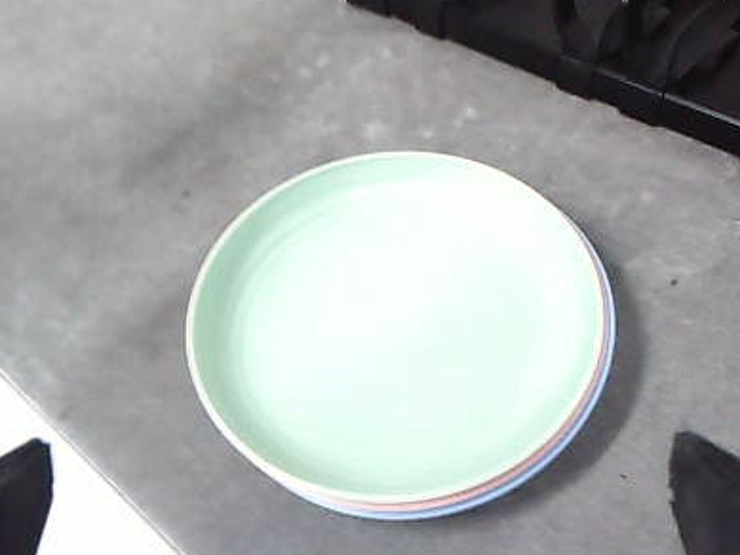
the green plate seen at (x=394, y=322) depth along approach from the jaw tips - 298 mm.
the green plate lateral position vs fingertips - 17 mm right.
